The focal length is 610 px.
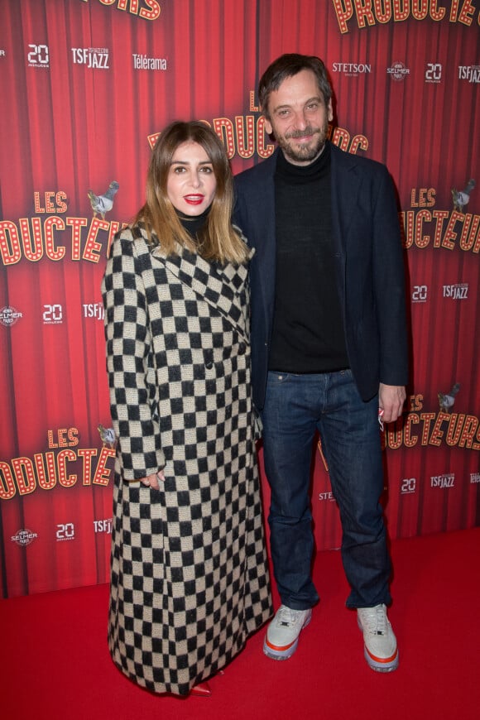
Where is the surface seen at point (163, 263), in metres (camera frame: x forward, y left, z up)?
(1.78, 0.22, 0.28)

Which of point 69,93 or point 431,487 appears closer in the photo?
point 69,93

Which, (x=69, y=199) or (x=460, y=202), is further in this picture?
(x=460, y=202)

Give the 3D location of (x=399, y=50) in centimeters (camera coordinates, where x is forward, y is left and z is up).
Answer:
(254, -66, 129)

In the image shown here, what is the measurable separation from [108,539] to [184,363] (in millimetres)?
1185

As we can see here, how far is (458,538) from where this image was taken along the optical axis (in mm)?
2984

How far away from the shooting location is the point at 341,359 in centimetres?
206

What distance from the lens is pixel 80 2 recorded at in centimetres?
219

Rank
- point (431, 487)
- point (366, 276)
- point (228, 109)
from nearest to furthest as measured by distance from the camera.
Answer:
1. point (366, 276)
2. point (228, 109)
3. point (431, 487)

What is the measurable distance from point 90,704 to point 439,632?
1265 millimetres

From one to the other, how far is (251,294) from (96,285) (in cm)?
70

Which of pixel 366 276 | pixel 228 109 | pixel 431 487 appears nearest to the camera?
pixel 366 276

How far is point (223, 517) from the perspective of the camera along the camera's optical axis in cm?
195

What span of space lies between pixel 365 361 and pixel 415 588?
113 centimetres

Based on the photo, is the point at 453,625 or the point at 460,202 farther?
the point at 460,202

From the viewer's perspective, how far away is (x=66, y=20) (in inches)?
86.3

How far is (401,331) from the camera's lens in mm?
2029

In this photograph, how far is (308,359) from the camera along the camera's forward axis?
2.06 metres

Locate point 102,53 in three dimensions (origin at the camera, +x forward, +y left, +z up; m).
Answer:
(2.24, 0.50, 1.12)

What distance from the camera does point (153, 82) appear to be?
90.7 inches

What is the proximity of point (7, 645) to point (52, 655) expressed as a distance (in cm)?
19

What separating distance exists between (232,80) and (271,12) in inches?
11.8

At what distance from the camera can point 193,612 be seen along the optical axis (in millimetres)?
1881
